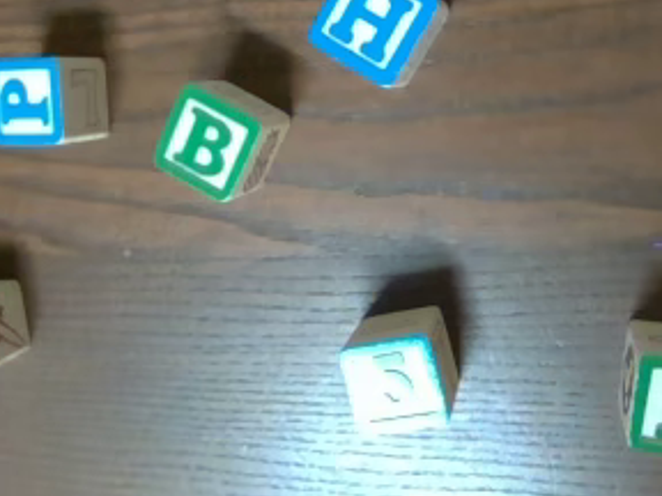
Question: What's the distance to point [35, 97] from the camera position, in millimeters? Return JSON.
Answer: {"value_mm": 251}

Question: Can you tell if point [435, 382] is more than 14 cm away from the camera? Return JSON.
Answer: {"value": true}

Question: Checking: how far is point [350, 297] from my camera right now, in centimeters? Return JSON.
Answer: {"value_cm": 26.9}

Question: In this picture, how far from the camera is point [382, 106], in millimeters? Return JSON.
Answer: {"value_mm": 250}

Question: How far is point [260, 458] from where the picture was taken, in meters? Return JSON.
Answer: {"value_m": 0.294}

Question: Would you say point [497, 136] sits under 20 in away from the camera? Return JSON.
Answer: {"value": true}

